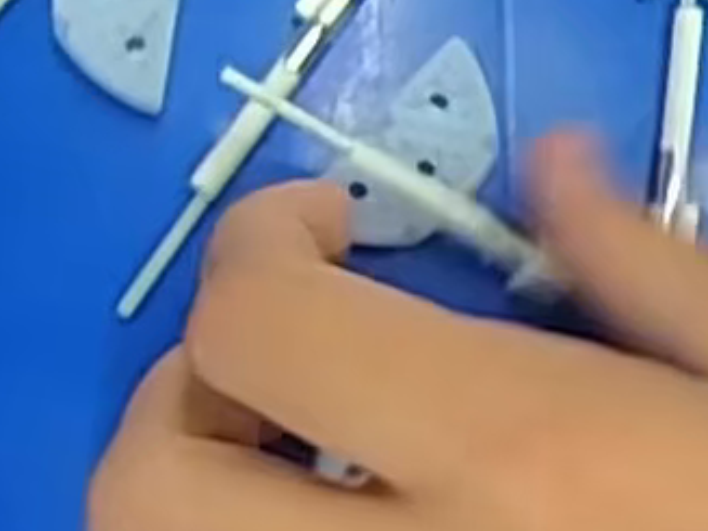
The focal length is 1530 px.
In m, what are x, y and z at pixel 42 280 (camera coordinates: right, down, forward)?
(-0.049, 0.002, 0.247)

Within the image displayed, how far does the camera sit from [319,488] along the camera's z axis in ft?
0.629

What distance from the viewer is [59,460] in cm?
24.2

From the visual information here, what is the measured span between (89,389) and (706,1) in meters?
0.121

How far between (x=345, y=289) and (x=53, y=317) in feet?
0.236

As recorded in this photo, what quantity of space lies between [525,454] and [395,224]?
7.6cm

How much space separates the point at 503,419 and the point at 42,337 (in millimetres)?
97

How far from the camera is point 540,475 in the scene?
6.80 inches

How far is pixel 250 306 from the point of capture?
19.1 centimetres

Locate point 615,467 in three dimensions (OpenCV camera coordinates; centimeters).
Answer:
(3.0, 2.3, 17.3)

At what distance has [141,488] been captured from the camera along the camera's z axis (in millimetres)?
194

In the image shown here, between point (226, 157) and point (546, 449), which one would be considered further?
point (226, 157)

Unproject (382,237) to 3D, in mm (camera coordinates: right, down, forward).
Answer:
(4, -4, 243)

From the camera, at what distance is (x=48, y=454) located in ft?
0.796

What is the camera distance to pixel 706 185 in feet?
0.817

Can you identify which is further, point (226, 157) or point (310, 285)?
point (226, 157)

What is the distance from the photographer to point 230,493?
0.623 ft

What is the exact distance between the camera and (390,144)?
24.3cm

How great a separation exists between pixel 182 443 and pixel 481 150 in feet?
0.244
